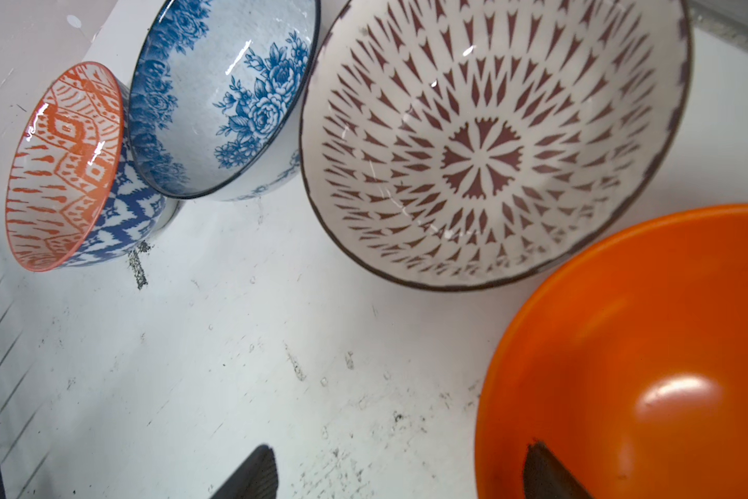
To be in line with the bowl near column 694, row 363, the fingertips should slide 0.090 meters to the right.
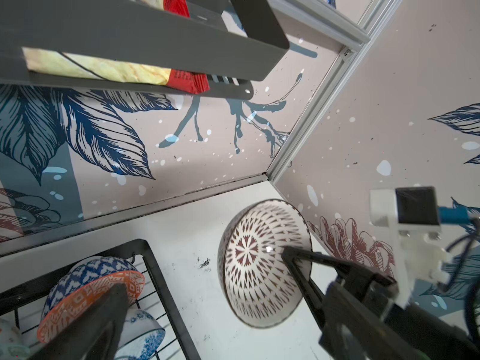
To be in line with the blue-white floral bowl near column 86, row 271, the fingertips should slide 0.159 meters to the left.
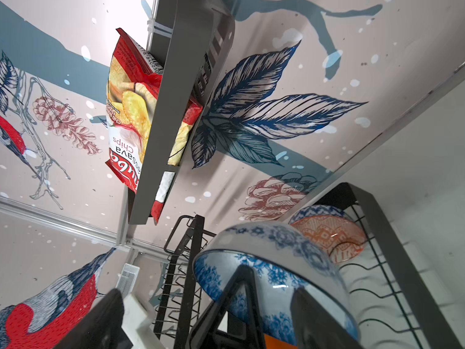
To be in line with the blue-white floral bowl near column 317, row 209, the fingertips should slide 0.173 meters to the right.
